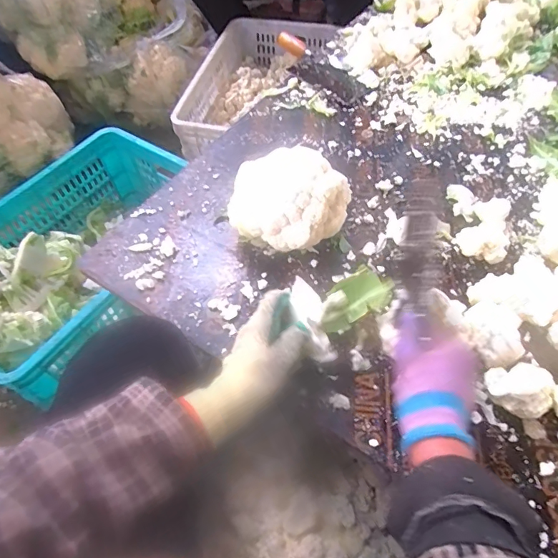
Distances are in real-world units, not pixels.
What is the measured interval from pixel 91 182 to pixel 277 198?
0.659 metres

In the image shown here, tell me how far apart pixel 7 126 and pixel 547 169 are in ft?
3.982

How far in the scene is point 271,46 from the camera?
1322 mm

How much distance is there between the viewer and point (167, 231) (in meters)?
0.681

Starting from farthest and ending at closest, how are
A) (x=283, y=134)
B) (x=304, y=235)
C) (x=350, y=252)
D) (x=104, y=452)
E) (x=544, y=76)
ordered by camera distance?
(x=544, y=76) → (x=283, y=134) → (x=350, y=252) → (x=304, y=235) → (x=104, y=452)

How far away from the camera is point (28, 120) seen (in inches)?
44.95

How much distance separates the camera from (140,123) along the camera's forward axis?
4.638ft

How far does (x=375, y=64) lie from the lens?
2.925 feet

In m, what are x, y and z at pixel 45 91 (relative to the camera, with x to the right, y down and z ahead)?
(-0.634, -0.508, 1.176)

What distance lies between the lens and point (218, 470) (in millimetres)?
705

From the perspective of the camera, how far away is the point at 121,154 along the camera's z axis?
1.025 m

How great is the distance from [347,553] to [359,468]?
0.376 feet

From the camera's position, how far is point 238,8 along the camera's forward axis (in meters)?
1.304

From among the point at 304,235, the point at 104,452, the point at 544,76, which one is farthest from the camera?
the point at 544,76

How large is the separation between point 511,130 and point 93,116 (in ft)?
4.089

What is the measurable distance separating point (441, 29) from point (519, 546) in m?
0.996

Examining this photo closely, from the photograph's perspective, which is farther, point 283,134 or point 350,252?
point 283,134

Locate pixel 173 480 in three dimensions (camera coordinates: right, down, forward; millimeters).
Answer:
(-90, 172, 371)

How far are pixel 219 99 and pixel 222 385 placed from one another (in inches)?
39.37

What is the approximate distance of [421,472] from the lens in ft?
1.152

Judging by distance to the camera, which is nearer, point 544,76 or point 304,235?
point 304,235

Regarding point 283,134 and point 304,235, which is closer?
point 304,235

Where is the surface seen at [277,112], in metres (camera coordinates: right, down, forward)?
(-0.003, -0.322, 0.838)
